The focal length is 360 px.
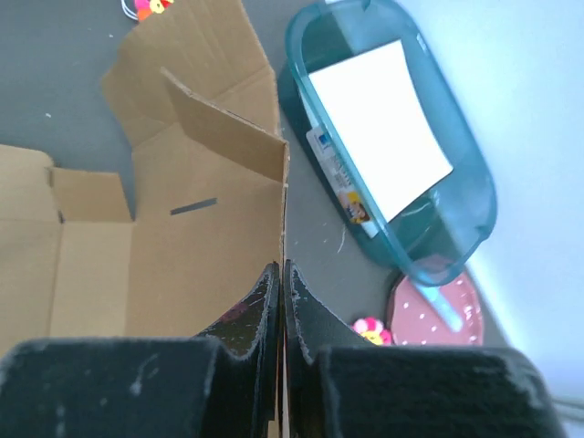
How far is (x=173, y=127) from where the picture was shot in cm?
26.6

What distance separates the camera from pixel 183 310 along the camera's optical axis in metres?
0.24

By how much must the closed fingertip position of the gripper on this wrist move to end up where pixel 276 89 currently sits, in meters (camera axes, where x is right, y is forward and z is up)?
(-0.005, 0.041, 0.091)

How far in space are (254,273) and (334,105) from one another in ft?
1.00

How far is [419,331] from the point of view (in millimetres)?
490

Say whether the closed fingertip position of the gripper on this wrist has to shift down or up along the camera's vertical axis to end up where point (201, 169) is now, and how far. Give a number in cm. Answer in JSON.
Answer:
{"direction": "up", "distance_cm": 5.6}

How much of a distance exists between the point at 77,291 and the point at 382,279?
358 mm

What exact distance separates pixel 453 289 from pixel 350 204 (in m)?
0.24

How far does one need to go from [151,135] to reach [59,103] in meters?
0.11

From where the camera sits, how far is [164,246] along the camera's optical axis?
27.5 centimetres

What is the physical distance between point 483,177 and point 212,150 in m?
0.44

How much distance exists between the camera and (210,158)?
9.26 inches

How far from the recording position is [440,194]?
556 millimetres

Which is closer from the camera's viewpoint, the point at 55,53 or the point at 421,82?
the point at 55,53

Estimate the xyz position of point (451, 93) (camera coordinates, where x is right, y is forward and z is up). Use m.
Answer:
(0.230, 0.511, 0.185)

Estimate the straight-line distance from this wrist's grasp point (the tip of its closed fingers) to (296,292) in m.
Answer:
0.04

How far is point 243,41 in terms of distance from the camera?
0.621 ft

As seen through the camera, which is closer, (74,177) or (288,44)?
(74,177)

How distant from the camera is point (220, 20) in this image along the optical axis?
19.0 cm

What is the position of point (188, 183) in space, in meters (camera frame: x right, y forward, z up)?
(-0.074, 0.255, 0.027)

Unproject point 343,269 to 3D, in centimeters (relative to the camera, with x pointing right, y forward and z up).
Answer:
(6.5, 45.3, -6.0)

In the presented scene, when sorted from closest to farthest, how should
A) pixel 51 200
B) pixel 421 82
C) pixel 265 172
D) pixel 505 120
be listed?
pixel 265 172
pixel 51 200
pixel 505 120
pixel 421 82

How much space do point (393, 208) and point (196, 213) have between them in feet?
1.01

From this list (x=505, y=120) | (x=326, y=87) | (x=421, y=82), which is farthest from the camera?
(x=421, y=82)

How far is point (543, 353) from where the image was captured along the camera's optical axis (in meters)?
0.61

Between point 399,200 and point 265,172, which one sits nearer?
point 265,172

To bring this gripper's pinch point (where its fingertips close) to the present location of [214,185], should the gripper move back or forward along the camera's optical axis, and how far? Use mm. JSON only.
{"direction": "forward", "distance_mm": 80}
